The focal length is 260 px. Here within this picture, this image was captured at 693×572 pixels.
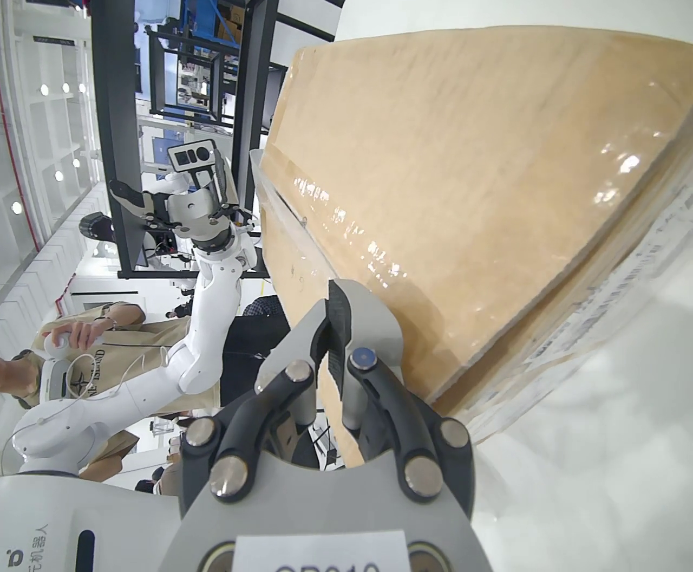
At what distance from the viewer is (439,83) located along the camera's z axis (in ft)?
0.34

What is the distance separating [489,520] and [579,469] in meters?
0.12

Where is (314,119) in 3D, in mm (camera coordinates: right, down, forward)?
(-17, -131, 201)

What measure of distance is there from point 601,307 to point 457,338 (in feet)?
0.21

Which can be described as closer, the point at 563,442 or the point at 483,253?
the point at 483,253

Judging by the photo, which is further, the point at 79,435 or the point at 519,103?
the point at 79,435

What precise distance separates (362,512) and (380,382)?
0.03 m

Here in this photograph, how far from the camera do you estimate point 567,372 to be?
0.17m

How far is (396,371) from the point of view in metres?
0.09

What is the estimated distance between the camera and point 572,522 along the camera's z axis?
0.19 meters

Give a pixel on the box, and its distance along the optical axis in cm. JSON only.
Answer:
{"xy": [459, 189], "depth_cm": 9.6}

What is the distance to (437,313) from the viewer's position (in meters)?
0.10

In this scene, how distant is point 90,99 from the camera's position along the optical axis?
3.64 metres

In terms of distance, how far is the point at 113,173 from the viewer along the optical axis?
593 millimetres

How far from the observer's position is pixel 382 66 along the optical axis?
5.36 inches

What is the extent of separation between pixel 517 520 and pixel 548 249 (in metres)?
0.30

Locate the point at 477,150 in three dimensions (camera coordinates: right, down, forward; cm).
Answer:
(5.1, -4.9, 9.0)

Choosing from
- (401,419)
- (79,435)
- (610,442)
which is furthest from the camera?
(79,435)
